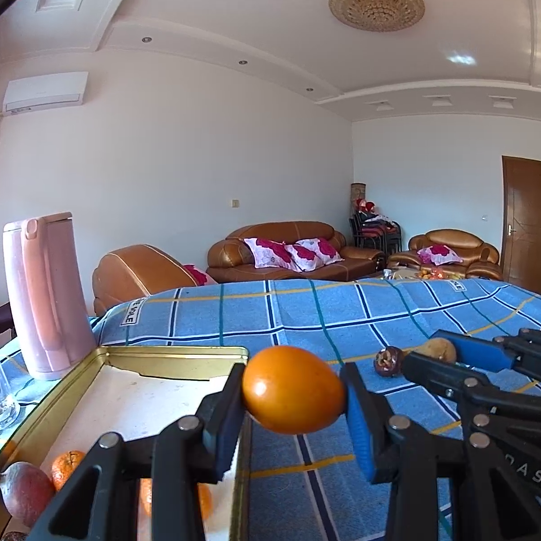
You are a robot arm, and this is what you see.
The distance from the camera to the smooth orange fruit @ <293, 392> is 9.3 cm.
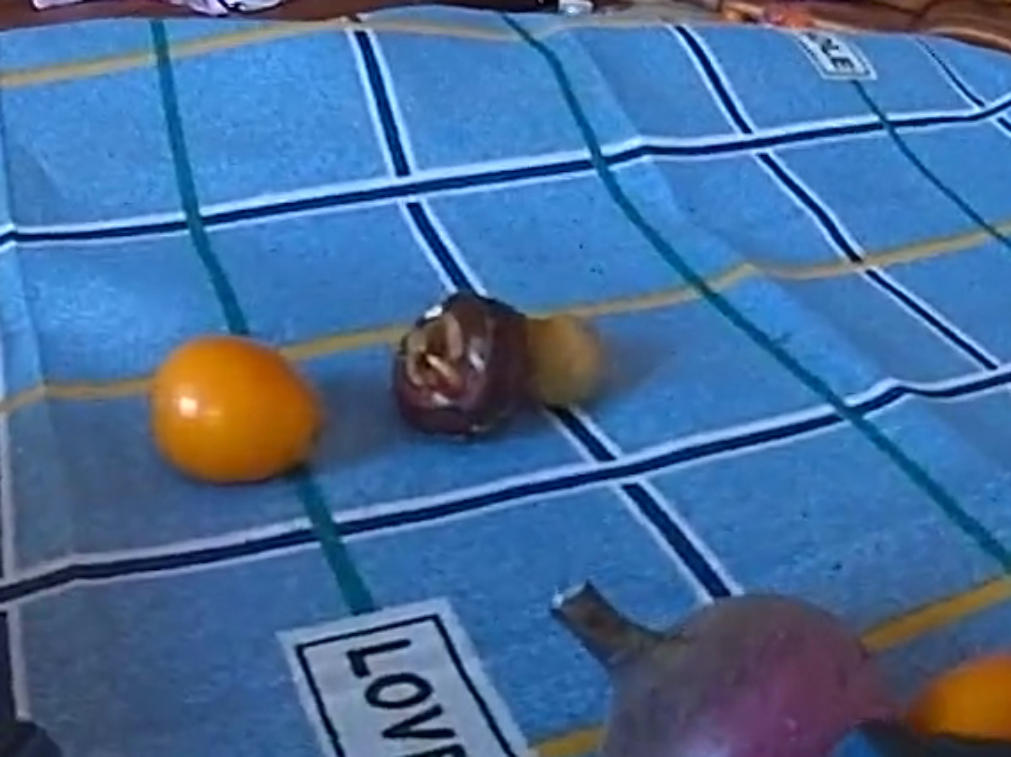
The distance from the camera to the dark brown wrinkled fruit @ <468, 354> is 27.6 cm.
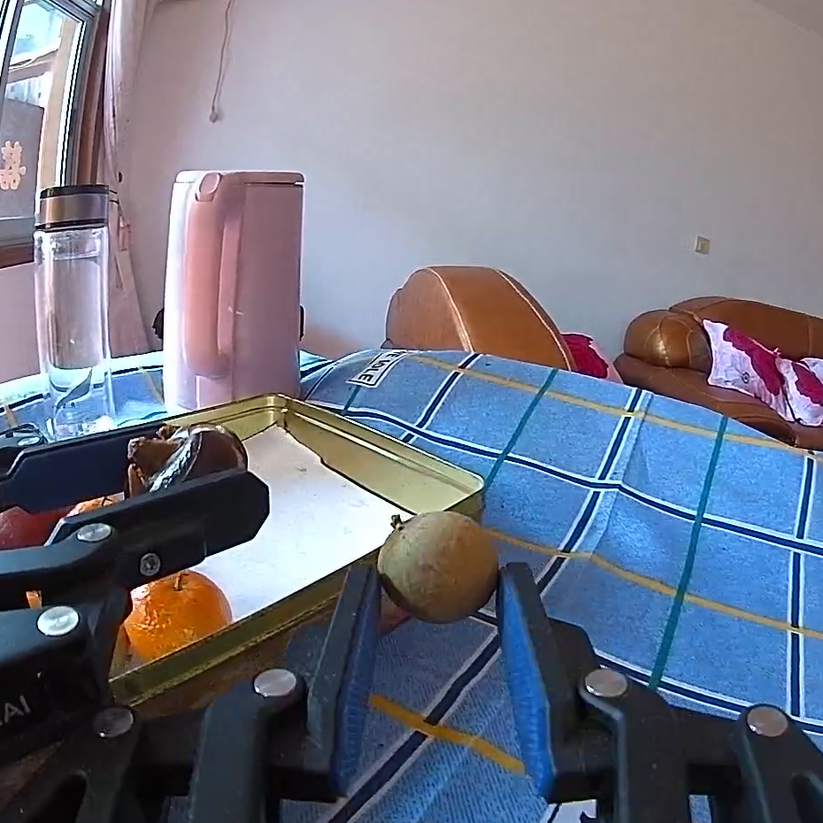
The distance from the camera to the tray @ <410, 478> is 33.3 cm.
